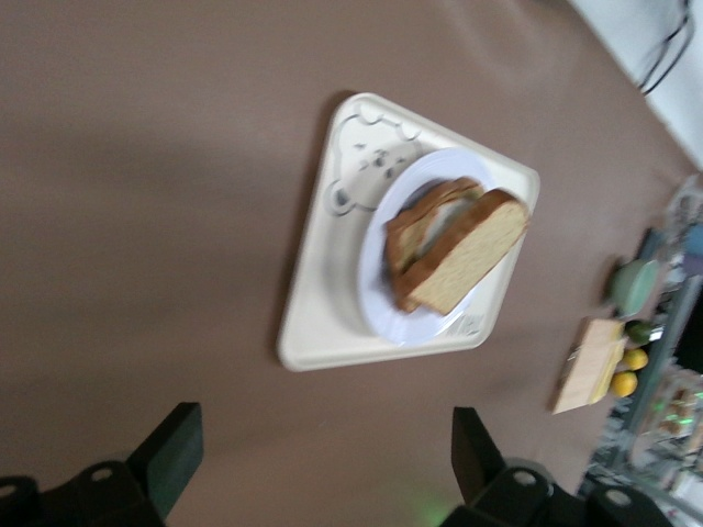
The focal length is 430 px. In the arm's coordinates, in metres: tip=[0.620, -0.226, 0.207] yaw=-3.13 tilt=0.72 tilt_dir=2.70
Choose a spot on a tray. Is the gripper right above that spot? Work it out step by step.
Tray: at (320, 320)
Going straight down, the gripper lands at: (165, 273)
Error right in the picture ≈ 0.136 m
Error up in the picture ≈ -0.088 m
Picture right, in the arm's axes = (cos(yaw), sin(yaw)) = (cos(-3.13), sin(-3.13)) = (-1.000, -0.012)
Picture up, in the arm's axes = (-sin(yaw), cos(yaw)) = (0.012, -1.000)
Move = error right × picture right + error up × picture up = 0.136 × (-1.000, -0.012) + (-0.088) × (0.012, -1.000) = (-0.137, 0.086) m
New position = tip + move = (0.620, -0.226) + (-0.137, 0.086) = (0.483, -0.140) m
Distance to move = √((-0.137)² + 0.086²) = 0.162 m
Lined up (within 0.02 m)? 0.162 ≥ 0.02, so no
